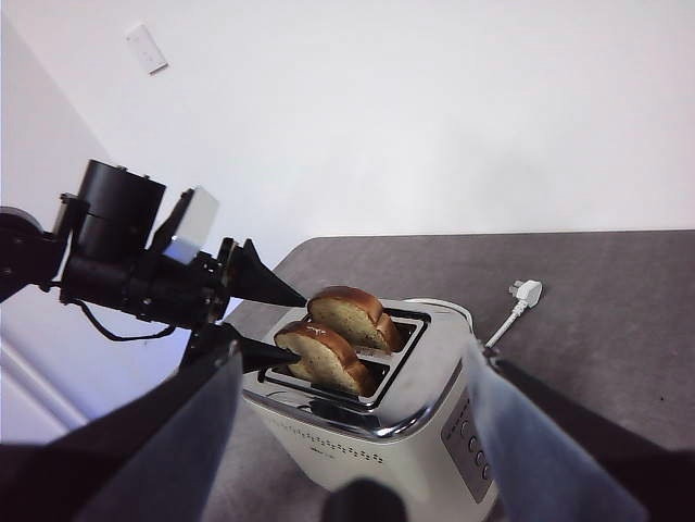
[INFO] nearest fingertip candidate the bread located at (329, 363) vs the toaster: the toaster
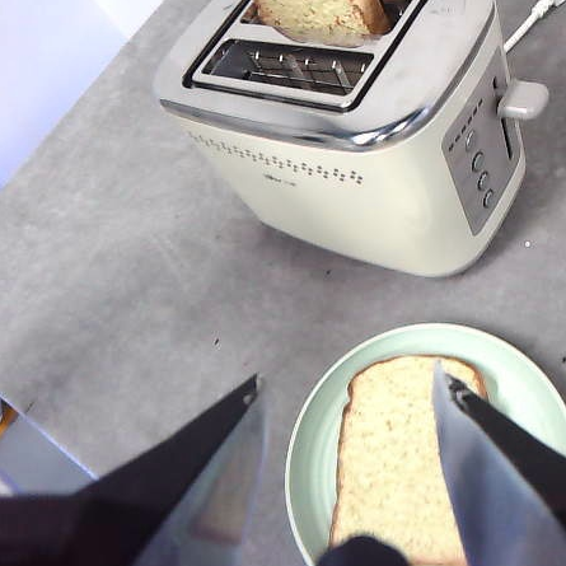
[INFO] nearest fingertip candidate the toaster vs the mint-green plate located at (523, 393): the toaster
